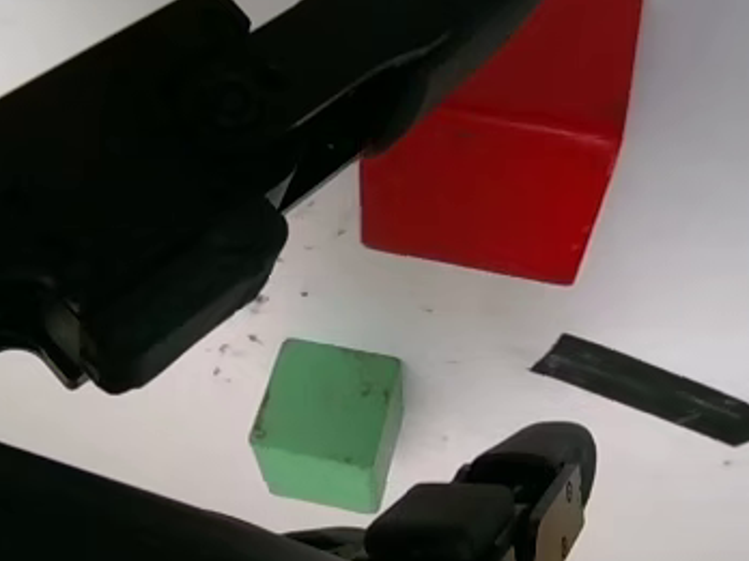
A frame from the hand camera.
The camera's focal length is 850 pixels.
Direction in the image for moving the green block at x=326, y=430 to the red block at x=493, y=185? Select up or down.
[A] down
[B] up
B
Please say whether the green block at x=326, y=430 appears left or right of the red block at x=493, y=185 in the photo.
[A] right
[B] left
B
Measured from the camera, is the green block at x=326, y=430 farther or closer than the red block at x=493, y=185?
[A] closer
[B] farther
B
Is the green block at x=326, y=430 wider than 3 cm across?
[A] Yes
[B] No
A
